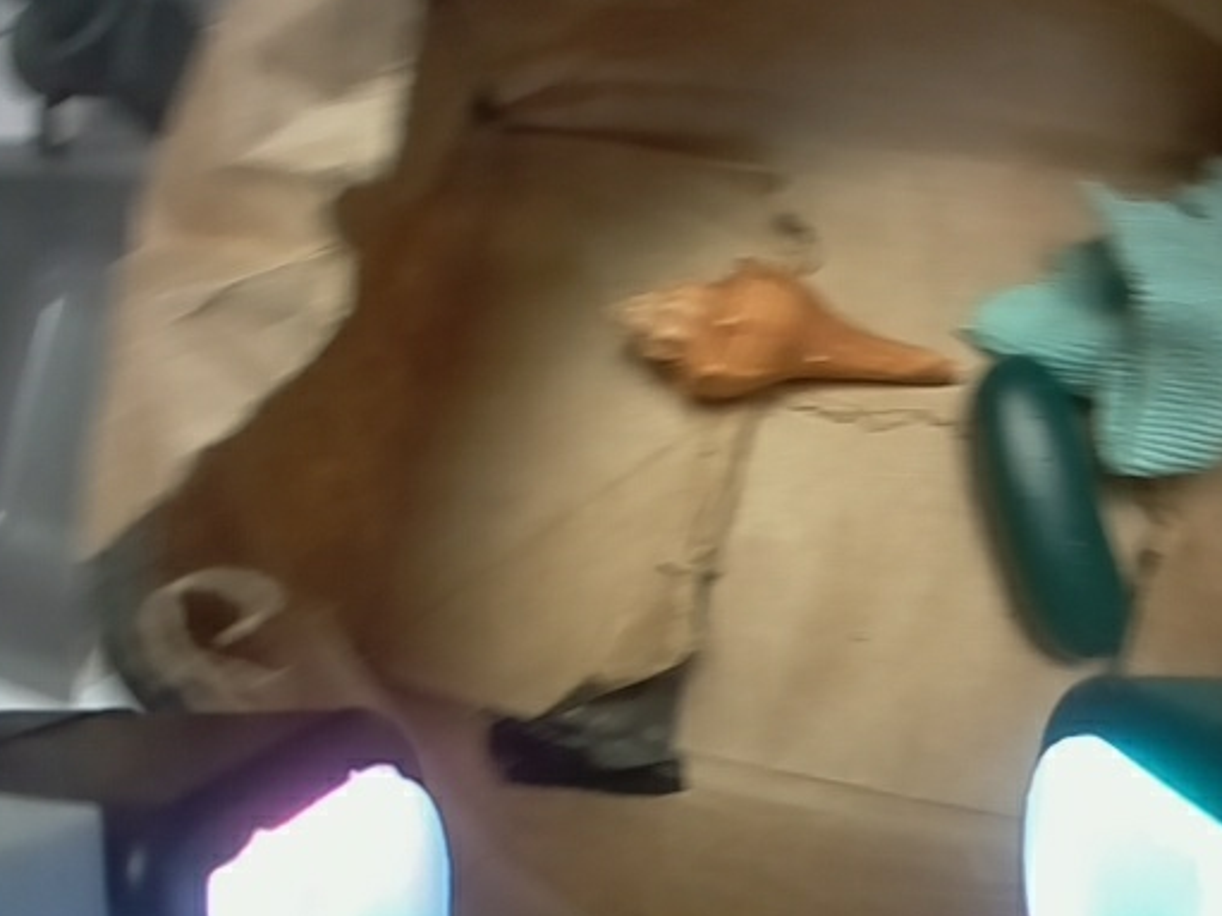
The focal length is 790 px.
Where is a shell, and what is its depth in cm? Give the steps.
Position in the image: (742, 333)
Edges: (781, 268), (789, 378)
Span in the image = √((789 − 781)² + (378 − 268)²) = 110 px
Actual span ≈ 2.6 cm
Depth = focal length × actual span ÷ span in the image = 790 × 2.6 ÷ 110 = 18.7 cm
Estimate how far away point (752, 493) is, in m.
0.201
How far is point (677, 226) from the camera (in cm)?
21.0
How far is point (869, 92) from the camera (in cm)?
20.0
